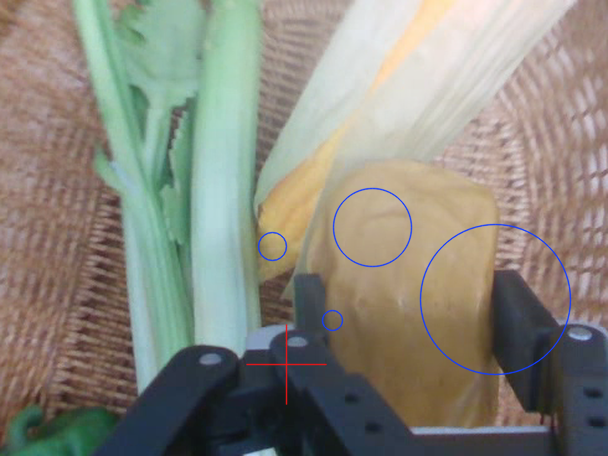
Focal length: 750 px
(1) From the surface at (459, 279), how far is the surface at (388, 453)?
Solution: 8.6 centimetres
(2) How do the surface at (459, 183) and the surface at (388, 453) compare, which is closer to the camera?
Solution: the surface at (388, 453)
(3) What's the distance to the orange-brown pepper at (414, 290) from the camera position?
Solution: 18.1 centimetres
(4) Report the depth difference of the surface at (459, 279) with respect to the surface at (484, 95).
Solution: -4.3 centimetres
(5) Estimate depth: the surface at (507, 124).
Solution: 29.3 centimetres
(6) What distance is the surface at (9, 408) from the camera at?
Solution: 28.9 centimetres
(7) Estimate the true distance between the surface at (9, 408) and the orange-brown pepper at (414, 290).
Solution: 18.6 centimetres
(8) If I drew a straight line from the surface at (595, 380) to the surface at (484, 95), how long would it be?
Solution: 12.0 centimetres
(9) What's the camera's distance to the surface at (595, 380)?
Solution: 12.4 centimetres
